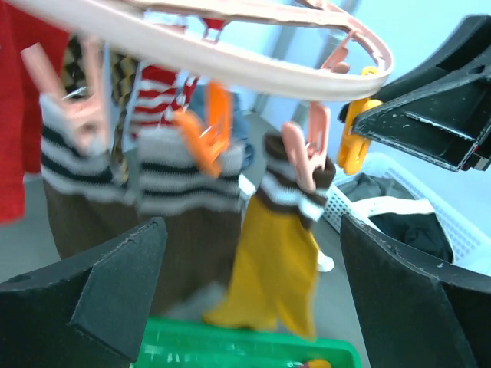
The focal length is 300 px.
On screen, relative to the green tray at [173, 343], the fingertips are higher.
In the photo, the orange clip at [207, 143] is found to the left of the gripper.
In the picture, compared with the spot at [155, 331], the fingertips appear higher.
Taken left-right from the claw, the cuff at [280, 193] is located 21mm to the right.
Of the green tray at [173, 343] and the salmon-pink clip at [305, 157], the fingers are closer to the salmon-pink clip.
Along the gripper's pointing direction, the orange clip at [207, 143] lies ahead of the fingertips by 44mm.
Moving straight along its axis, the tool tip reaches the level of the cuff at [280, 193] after 52mm.
